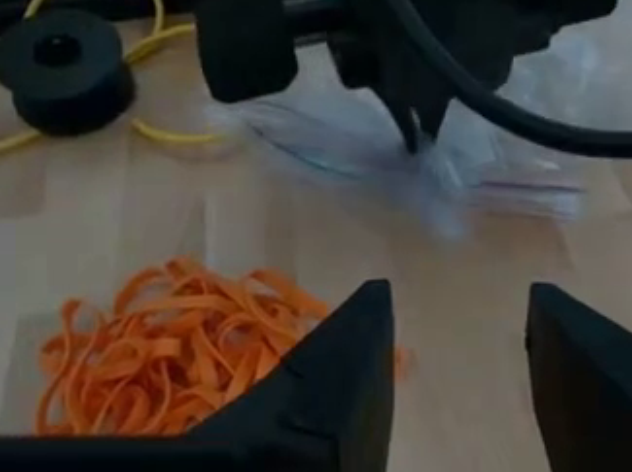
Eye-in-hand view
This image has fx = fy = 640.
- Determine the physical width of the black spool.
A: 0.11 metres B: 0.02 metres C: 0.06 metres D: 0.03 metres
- C
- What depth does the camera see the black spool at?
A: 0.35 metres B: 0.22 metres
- A
